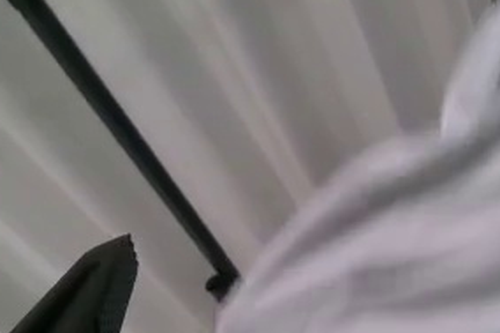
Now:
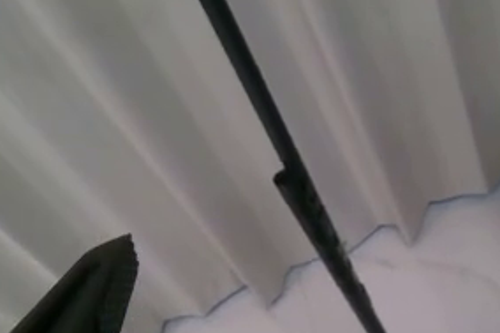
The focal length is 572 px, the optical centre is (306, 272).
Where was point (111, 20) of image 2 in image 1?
[60, 102]
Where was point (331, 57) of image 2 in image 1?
[279, 124]
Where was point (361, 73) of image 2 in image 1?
[310, 136]
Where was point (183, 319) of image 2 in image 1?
out of view
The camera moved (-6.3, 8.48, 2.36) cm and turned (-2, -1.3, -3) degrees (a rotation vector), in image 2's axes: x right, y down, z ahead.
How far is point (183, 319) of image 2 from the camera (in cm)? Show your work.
Same point in image 1: out of view, so can't triangulate
Depth: about 161.5 cm
